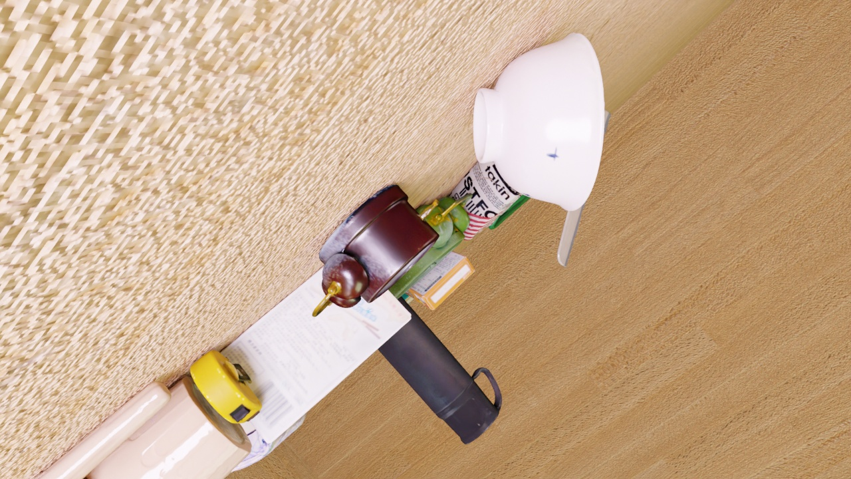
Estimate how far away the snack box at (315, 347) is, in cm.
52.0
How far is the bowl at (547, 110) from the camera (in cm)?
41.2
